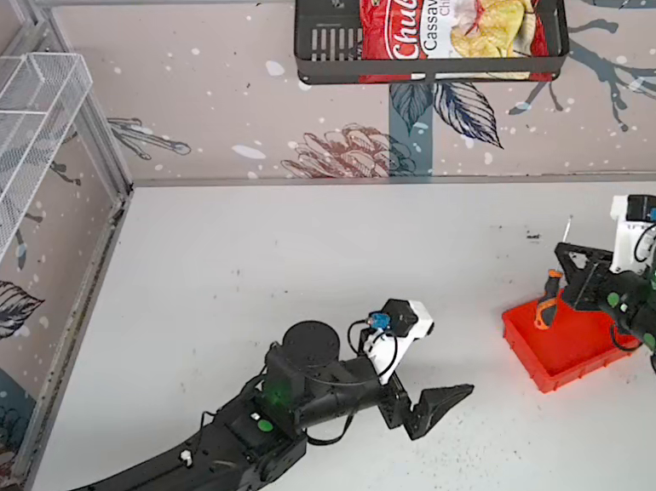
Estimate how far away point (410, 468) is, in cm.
87.6
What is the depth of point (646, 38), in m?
1.039
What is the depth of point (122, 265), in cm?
114.0
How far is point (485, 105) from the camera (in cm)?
116.3
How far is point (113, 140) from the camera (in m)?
1.196
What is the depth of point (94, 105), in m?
1.126
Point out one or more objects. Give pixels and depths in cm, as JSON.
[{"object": "red cassava chips bag", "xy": [446, 14], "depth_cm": 89.0}]
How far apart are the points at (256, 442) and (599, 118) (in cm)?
89.8
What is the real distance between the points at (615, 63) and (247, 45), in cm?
63.8
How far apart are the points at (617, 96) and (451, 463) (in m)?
0.720
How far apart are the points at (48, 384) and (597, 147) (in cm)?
108.2
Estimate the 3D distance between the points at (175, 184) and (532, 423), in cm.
83.4
